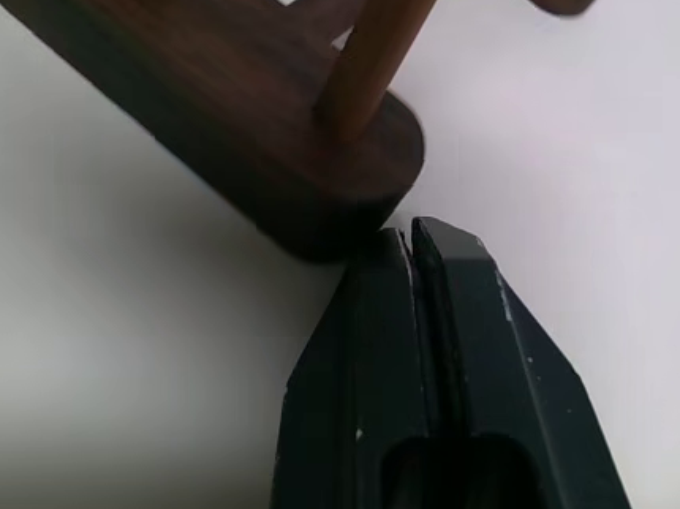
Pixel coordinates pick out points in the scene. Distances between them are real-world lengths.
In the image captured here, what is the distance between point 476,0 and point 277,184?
0.274 feet

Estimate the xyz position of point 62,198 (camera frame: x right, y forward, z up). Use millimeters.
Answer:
(-41, 93, 8)

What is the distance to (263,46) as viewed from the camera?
9.4 cm

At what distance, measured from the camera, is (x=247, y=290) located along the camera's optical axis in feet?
0.310

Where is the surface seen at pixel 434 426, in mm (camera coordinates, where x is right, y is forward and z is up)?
(9, 63, -17)

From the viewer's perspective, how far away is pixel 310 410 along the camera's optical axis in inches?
2.49

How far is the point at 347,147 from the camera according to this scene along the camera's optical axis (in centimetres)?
9.1

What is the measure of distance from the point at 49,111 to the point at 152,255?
29 mm

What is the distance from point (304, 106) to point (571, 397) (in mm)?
54

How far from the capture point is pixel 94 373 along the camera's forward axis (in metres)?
0.084

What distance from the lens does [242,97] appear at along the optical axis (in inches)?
3.55

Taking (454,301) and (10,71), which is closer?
(454,301)

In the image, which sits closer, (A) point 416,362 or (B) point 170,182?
(A) point 416,362

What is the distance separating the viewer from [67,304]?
0.286 ft

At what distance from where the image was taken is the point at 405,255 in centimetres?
8.2

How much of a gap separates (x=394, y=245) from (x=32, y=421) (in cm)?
5.1

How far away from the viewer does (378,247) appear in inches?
3.29

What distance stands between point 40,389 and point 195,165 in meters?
0.039

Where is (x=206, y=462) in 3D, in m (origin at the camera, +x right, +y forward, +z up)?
(-0.017, 0.083, -0.027)

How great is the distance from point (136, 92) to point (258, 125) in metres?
0.022
